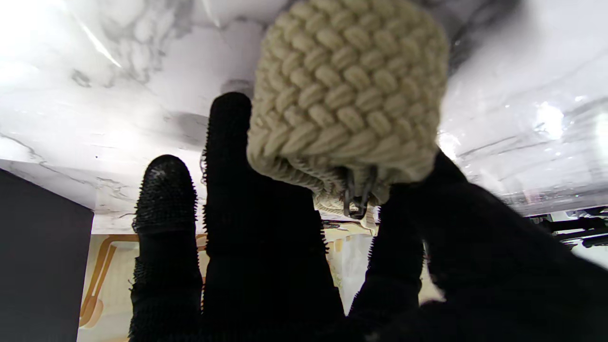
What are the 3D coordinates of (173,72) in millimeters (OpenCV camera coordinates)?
(-38, -31, 79)

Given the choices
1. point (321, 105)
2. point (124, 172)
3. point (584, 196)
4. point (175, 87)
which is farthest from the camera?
point (584, 196)

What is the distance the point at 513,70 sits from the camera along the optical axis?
0.299 ft

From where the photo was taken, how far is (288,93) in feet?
0.214

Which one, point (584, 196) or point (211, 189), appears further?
point (584, 196)

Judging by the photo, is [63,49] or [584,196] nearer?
[63,49]

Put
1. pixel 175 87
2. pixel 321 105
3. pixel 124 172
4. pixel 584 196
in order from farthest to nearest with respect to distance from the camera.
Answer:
pixel 584 196 > pixel 124 172 > pixel 175 87 > pixel 321 105

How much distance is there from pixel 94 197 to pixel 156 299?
0.150 metres

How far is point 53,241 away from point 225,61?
0.669 ft

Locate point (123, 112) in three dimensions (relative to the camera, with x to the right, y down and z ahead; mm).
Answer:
(-66, -23, 97)

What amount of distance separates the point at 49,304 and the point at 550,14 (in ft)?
0.976

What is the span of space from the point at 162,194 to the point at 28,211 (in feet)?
0.414

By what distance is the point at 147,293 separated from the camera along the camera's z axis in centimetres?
9.9

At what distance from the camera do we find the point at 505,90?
10.3cm

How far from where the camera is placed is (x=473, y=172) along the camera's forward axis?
222mm

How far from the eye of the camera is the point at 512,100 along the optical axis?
0.111 meters

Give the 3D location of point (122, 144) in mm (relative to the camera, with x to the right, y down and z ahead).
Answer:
(-82, -14, 122)

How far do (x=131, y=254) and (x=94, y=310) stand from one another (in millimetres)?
111

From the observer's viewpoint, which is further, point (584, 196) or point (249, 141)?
point (584, 196)

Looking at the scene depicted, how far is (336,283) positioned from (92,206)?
1134 millimetres

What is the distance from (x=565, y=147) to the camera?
0.178 metres

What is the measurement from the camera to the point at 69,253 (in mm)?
204

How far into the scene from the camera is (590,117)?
134 mm
